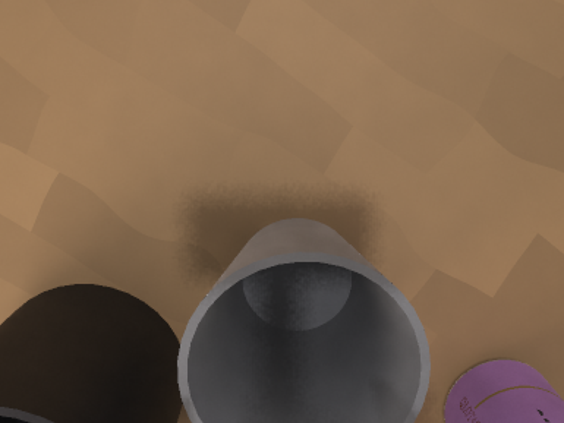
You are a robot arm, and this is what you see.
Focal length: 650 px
For this image, determine the depth of the cup @ <302, 357>.
Answer: The camera is separated from the cup @ <302, 357> by 10.8 inches.
In three-dimensional space, how far apart are the cup @ <302, 357> and the spot at pixel <388, 40>?
Answer: A straight line from the cup @ <302, 357> to the spot at pixel <388, 40> would be 5.5 inches long.
Do you think the spot at pixel <296, 274> or the spot at pixel <359, 362> is closer to the camera?
Answer: Of the two, the spot at pixel <296, 274> and the spot at pixel <359, 362>, the one nearest the camera is the spot at pixel <359, 362>.
Distance of the spot at pixel <359, 362> relative to the spot at pixel <54, 85>?
Answer: The 3D distance between the spot at pixel <54, 85> and the spot at pixel <359, 362> comes to 6.7 inches.
